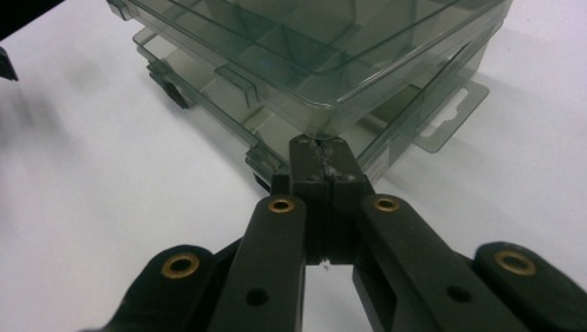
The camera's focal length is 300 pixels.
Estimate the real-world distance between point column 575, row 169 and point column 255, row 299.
Around 6.4 inches.

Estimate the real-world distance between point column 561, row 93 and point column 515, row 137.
Around 1.5 inches.

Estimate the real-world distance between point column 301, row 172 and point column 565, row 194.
Around 5.1 inches.

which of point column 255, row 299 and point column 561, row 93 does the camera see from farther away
Point column 561, row 93.

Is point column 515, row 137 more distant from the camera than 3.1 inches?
Yes.

